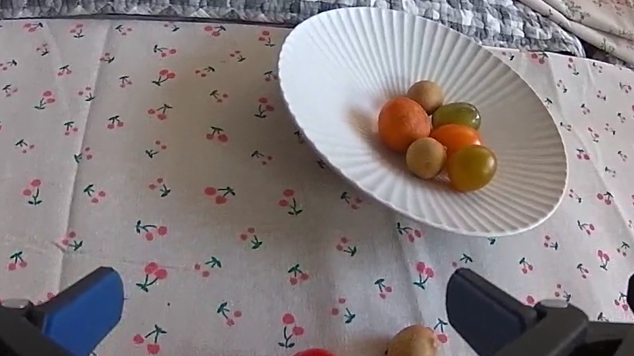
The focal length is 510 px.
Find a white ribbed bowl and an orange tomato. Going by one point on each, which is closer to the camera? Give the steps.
White ribbed bowl: at (345, 61), depth ~ 36.8 cm
Orange tomato: at (401, 119), depth ~ 32.3 cm
Depths: 32.3 < 36.8
Answer: orange tomato
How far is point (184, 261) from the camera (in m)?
0.269
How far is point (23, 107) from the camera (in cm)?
31.9
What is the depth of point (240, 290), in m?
0.264
